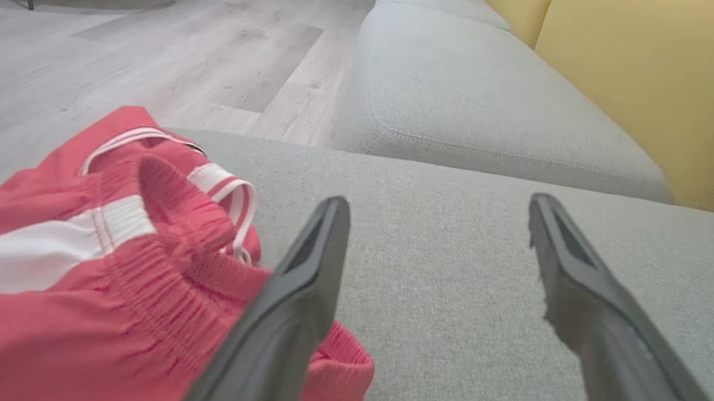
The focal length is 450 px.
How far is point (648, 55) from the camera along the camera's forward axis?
0.888m

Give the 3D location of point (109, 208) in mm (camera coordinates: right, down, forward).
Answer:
(-88, 3, 180)

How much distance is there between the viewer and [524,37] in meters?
1.734

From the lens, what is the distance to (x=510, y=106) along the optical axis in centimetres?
75.8

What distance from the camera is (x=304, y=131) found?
136.3 cm

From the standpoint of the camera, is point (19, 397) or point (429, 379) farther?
point (429, 379)

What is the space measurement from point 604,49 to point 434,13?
1.895 feet

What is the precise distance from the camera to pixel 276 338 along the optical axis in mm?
74

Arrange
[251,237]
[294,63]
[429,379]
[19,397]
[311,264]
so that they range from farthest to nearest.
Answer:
[294,63], [251,237], [429,379], [19,397], [311,264]

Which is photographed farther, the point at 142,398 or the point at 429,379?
the point at 429,379

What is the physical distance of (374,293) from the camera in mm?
313

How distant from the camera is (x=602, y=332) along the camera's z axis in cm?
6.7

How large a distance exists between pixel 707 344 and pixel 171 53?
181.7 centimetres

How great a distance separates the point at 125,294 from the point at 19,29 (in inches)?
75.27

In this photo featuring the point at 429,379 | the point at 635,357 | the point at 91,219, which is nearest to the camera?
the point at 635,357

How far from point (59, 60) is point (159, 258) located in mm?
1638

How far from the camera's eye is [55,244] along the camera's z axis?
0.175 metres

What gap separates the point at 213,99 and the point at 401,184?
115.4 cm

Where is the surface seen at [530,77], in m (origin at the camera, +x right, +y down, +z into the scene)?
(0.395, -0.282, 0.972)

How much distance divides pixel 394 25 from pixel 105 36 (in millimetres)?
1146

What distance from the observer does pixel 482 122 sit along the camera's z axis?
70.7 cm

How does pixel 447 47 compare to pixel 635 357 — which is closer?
pixel 635 357

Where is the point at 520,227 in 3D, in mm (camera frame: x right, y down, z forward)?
(152, 26, 407)
